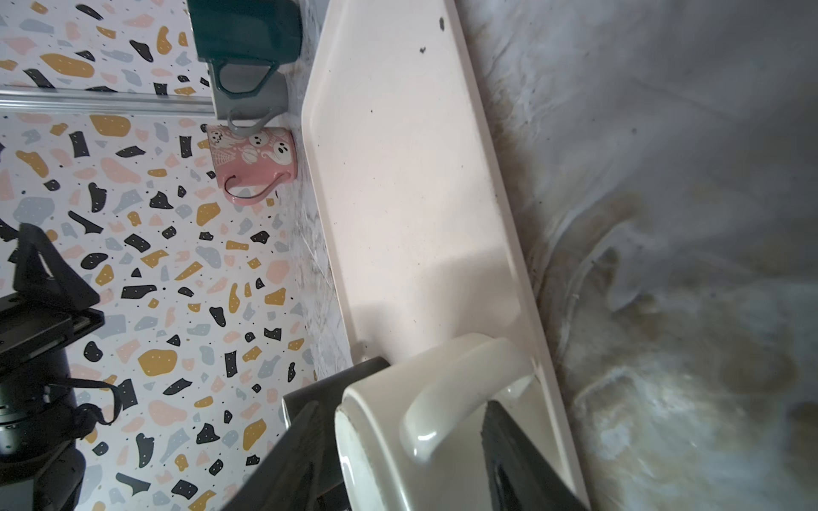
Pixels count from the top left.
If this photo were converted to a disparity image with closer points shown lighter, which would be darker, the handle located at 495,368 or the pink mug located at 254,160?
the pink mug
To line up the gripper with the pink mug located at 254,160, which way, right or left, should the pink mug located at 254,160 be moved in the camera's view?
right
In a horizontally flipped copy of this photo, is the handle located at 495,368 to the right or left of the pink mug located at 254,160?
left
